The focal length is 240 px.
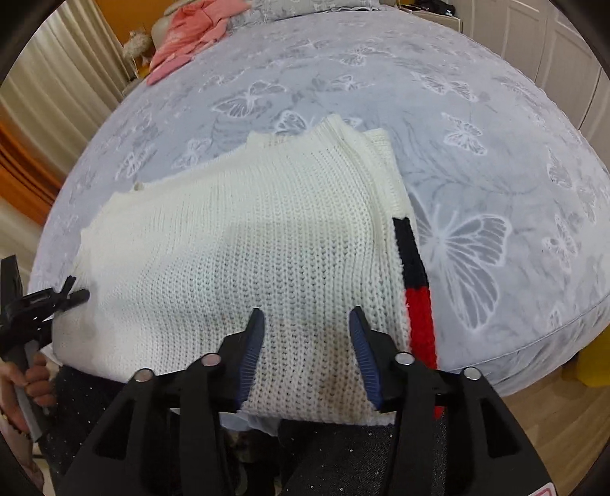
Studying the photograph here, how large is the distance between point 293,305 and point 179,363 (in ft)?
0.325

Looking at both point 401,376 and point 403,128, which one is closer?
point 401,376

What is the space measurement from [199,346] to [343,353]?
9.8 centimetres

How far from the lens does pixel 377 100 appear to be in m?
0.268

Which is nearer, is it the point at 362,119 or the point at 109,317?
the point at 109,317

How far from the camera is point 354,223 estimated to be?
153 millimetres

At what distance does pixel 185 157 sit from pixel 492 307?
1.346ft

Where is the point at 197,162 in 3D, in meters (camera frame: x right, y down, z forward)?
(-0.151, -0.130, 0.285)

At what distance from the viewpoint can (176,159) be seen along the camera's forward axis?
0.304 m

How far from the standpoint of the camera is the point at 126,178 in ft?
1.104

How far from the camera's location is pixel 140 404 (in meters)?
0.050

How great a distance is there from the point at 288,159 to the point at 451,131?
208mm

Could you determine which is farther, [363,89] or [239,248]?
[363,89]

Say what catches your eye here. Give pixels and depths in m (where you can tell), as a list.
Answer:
- white knitted sweater (244, 244): 0.165 m
- bed (496, 115)
- pink garment (190, 34)

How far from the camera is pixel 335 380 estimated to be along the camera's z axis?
121 millimetres

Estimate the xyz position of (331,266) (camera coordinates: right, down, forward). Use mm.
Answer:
(15, 6, 143)

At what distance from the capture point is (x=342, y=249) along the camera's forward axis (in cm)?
14.7

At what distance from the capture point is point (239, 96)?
351 mm
